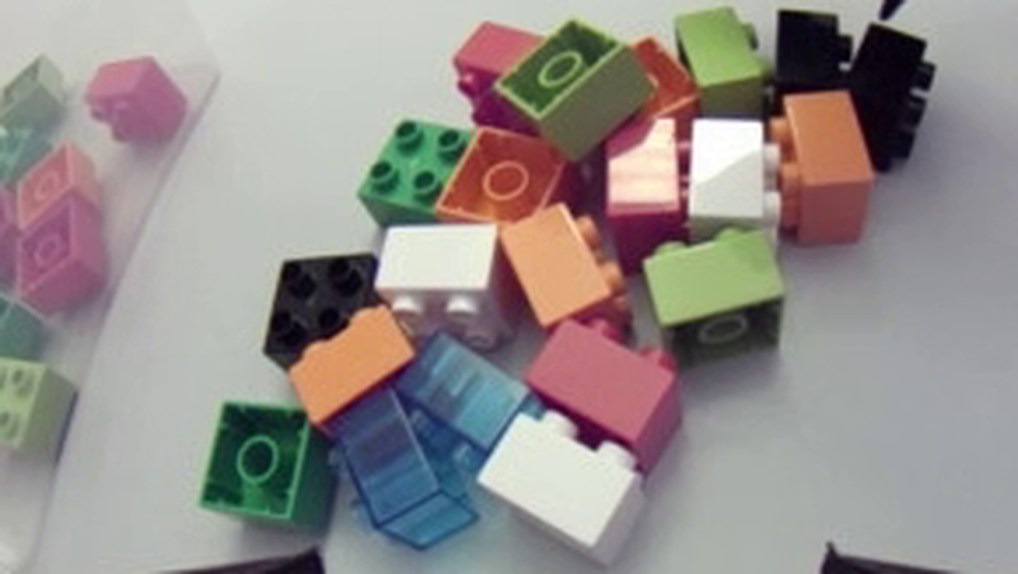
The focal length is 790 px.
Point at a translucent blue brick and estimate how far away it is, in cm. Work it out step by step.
Location: (411, 484)
Endpoints: (354, 403), (444, 537)
Size in pixels = sqrt((444 - 354)^2 + (537 - 403)^2) = 161 px
Real size: about 4.0 cm
Distance from the camera = focal length * real size / size in pixels = 790 * 4.0 / 161 = 19.6 cm
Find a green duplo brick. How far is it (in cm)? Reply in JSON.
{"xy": [271, 481], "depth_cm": 20.2}
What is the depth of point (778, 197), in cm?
19.9
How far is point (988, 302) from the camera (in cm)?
20.5
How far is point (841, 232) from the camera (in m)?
0.214
